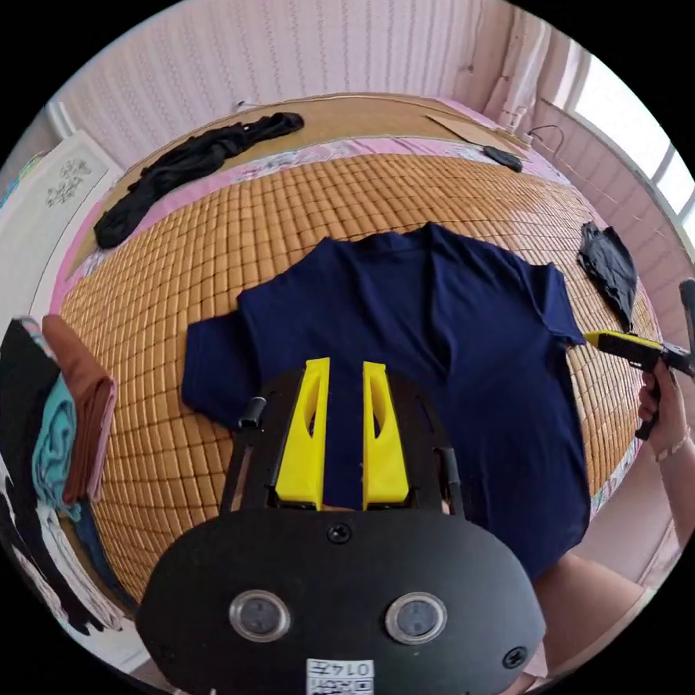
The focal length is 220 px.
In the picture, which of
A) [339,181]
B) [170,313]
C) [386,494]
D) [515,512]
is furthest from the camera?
[339,181]

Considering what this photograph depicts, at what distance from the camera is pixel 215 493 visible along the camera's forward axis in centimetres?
24.8

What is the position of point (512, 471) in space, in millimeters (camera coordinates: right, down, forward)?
(265, 192, 260)

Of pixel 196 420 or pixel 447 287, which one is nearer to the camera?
pixel 196 420

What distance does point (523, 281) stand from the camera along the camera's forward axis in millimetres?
359

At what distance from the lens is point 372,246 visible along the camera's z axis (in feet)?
1.211

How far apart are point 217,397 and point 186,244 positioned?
1.262 feet

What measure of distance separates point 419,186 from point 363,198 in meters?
0.166

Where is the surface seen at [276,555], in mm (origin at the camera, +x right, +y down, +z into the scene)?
(-17, 50, 37)

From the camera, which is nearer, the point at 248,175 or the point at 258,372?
the point at 258,372

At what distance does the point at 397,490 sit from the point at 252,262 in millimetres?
420

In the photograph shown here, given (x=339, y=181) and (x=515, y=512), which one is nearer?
(x=515, y=512)

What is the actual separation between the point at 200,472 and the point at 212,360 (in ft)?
0.570

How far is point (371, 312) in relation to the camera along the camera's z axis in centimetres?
33.4

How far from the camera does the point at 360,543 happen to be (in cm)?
4.1

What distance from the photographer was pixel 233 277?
0.362m

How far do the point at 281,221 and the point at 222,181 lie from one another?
346mm

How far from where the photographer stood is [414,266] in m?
0.368

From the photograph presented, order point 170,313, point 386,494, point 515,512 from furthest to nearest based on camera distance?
point 170,313 > point 515,512 > point 386,494

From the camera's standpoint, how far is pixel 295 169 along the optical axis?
0.491 meters

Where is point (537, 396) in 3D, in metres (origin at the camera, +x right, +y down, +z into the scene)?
(0.331, 0.080, 0.295)

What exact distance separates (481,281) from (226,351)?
0.458 m

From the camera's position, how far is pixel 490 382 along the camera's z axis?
0.305 meters
